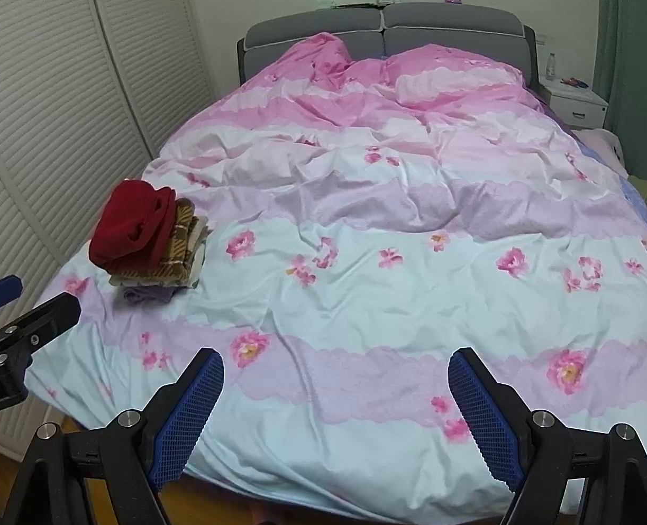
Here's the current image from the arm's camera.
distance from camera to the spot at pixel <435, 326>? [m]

0.513 metres.

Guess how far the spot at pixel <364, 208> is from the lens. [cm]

67.6 centimetres.

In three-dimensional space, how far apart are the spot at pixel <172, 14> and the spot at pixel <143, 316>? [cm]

220.1 centimetres.

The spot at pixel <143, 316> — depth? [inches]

25.8 inches.

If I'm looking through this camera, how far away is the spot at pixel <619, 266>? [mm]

484 millimetres.

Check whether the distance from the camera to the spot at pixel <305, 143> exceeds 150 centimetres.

No.

